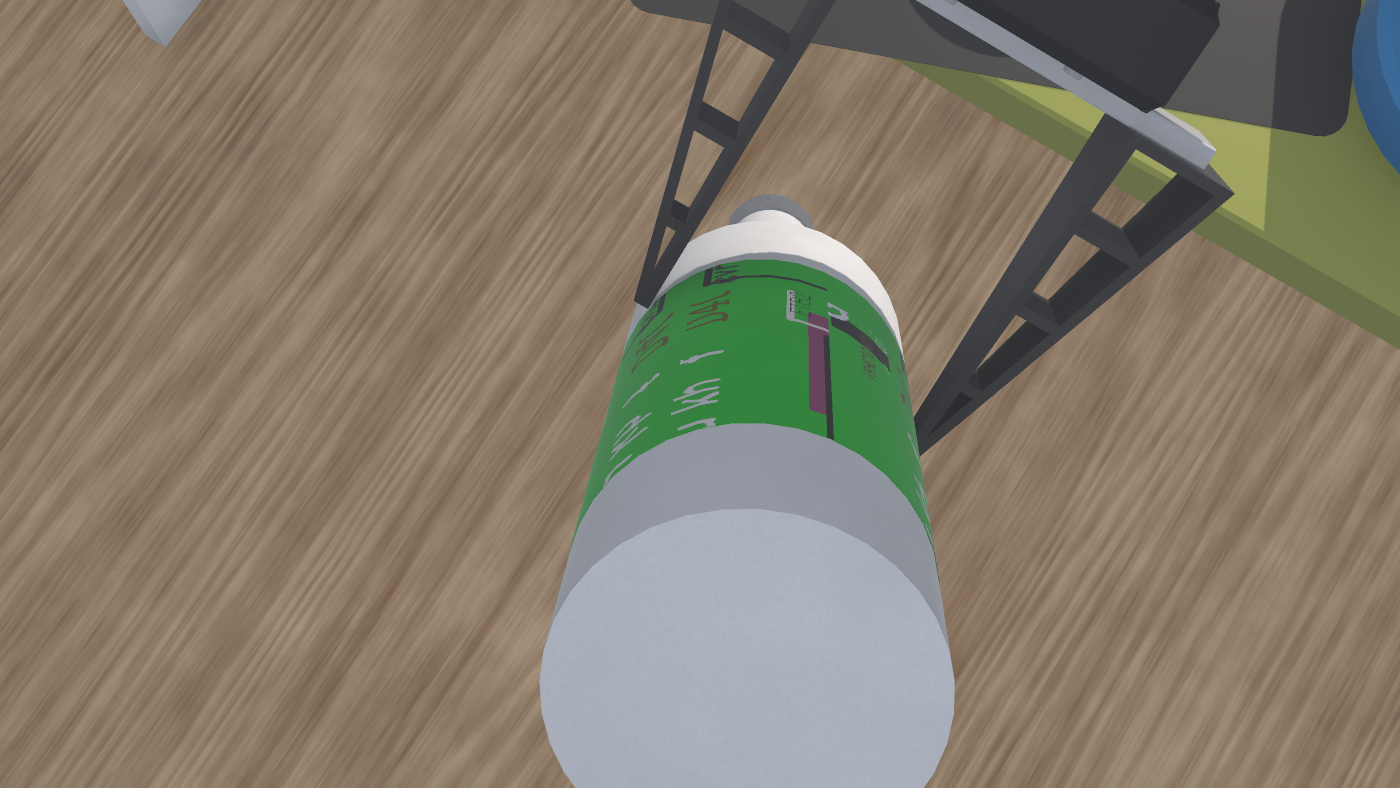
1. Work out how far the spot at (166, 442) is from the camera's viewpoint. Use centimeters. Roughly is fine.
136
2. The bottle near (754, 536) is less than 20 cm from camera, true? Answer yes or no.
no
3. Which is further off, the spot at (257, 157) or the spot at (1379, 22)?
spot at (257, 157)
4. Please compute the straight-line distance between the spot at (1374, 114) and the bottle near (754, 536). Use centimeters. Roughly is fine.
47
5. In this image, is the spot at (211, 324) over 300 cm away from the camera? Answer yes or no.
no
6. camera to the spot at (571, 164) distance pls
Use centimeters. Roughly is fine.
141
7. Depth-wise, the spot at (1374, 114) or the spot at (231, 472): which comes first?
spot at (1374, 114)
